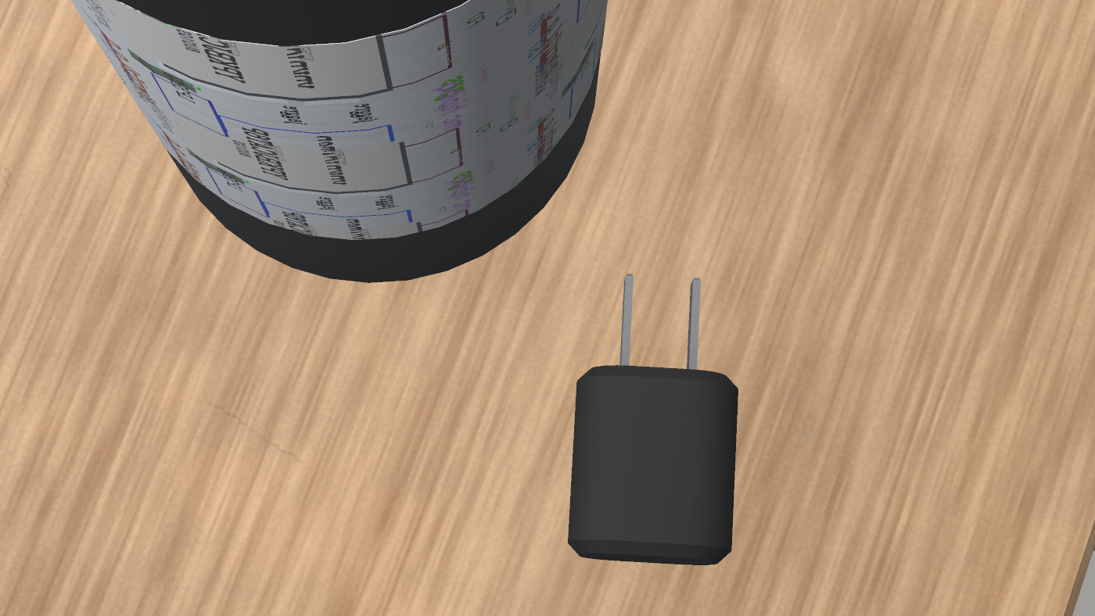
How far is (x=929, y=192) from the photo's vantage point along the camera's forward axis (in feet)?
1.423

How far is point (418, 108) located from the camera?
1.029 ft

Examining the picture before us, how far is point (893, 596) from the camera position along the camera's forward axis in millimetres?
420

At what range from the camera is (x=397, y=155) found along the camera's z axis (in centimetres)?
33.6

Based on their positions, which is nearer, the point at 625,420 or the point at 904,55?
the point at 625,420

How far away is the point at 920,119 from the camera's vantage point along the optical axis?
1.432 ft

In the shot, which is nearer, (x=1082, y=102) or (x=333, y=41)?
(x=333, y=41)

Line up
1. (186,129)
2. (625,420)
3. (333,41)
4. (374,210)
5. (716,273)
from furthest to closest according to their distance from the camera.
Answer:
1. (716,273)
2. (625,420)
3. (374,210)
4. (186,129)
5. (333,41)

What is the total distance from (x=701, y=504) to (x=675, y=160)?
0.240 feet

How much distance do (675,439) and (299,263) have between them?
0.264 feet

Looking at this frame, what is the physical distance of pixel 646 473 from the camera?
0.401 meters

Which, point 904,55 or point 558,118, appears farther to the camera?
point 904,55

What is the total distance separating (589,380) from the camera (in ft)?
1.336

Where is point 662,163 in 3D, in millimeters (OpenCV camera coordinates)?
(23, -28, 434)

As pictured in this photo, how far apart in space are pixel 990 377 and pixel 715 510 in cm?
6.5

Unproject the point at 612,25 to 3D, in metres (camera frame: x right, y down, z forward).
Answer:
(0.013, -0.056, 0.439)

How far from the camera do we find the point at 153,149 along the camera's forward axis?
1.423 feet

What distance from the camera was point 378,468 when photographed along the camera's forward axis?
1.387 ft

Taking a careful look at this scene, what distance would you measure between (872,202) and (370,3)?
18.9 centimetres

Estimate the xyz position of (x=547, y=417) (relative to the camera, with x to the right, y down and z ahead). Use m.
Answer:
(0.000, 0.021, 0.425)

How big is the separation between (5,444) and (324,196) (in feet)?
0.340

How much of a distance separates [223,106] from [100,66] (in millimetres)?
133

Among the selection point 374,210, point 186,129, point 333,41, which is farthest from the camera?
point 374,210
